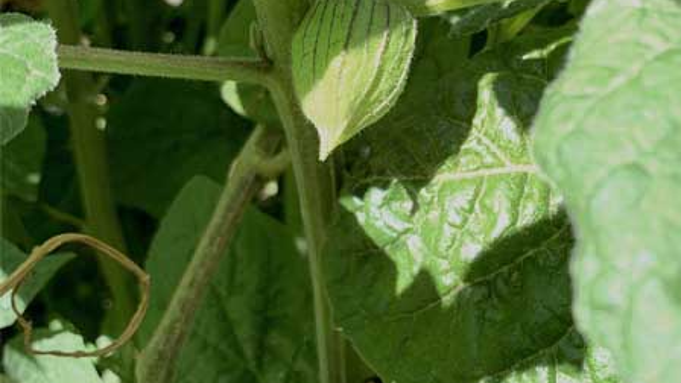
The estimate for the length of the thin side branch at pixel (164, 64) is 42 millimetres.
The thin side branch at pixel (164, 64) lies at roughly 328 millimetres from the camera.
